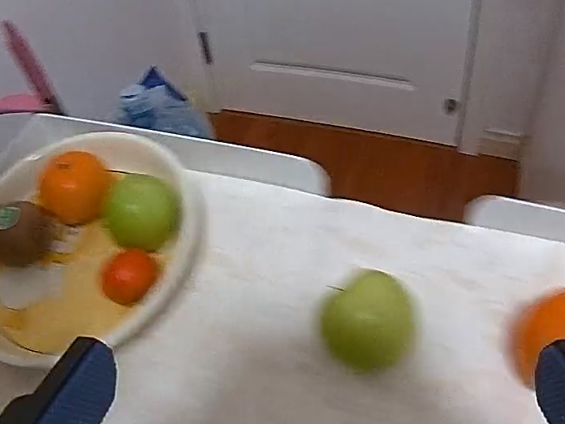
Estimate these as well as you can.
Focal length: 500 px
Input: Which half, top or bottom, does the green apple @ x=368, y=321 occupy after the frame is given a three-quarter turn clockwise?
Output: top
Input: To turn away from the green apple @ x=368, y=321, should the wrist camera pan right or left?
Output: left
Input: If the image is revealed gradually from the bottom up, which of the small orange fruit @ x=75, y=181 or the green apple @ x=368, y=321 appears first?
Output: the green apple
